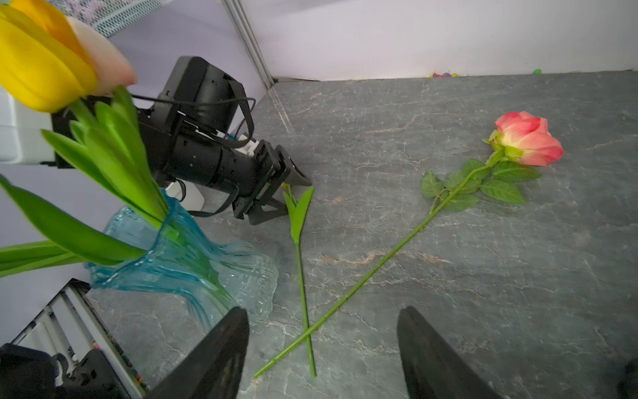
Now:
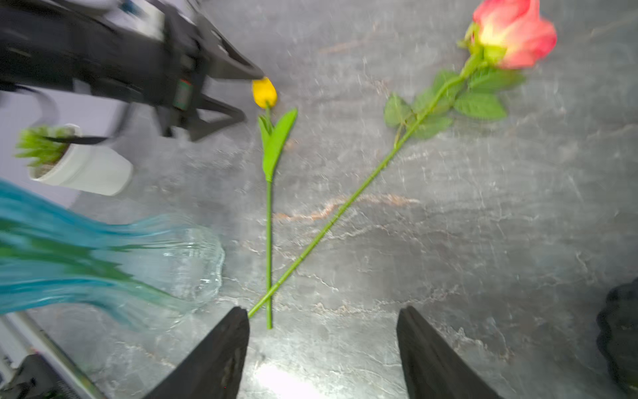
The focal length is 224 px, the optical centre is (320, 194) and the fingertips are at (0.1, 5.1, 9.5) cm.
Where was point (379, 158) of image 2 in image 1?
[416, 221]
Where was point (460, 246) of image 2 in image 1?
[488, 306]
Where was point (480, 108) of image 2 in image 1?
[503, 193]
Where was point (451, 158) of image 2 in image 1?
[479, 230]
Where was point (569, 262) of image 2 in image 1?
[589, 335]
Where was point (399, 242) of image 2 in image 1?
[433, 295]
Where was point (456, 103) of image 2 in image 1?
[482, 186]
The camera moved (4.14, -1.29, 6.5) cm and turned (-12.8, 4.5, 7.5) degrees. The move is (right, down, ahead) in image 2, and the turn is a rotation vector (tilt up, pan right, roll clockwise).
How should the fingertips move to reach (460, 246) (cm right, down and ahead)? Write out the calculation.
Same point in image 1: (488, 306)
Lens distortion: small, but non-square pixels can throw off triangulation
Depth ≈ 21.0 cm
Right of the camera ≈ 13.2 cm
Down from the camera ≈ 4.6 cm
From the fingertips = (right, down, depth) - fingertips = (13.2, 4.6, 21.0) - (0.1, 5.1, 9.5) = (13.1, -0.5, 11.5) cm
If I closed now, would that point be between the fingertips? no
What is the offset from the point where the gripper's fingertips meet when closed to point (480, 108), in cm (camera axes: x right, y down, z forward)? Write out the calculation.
Same point in image 1: (503, 193)
Lens distortion: small, but non-square pixels can throw off triangulation
Depth ≈ 23.2 cm
Right of the camera ≈ 16.7 cm
Down from the camera ≈ -8.2 cm
From the fingertips = (right, down, depth) - fingertips = (16.7, -8.2, 23.2) - (0.1, 5.1, 9.5) = (16.6, -13.3, 13.7) cm
If I closed now, would that point be between the fingertips? no
